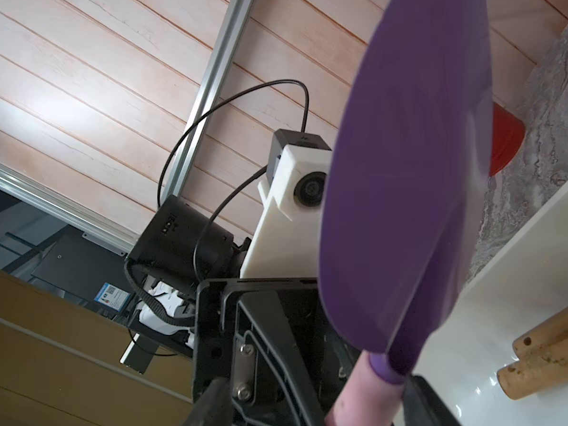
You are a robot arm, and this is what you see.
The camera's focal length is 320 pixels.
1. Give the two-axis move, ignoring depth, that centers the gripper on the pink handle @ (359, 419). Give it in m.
right: 0.012 m and down: 0.010 m
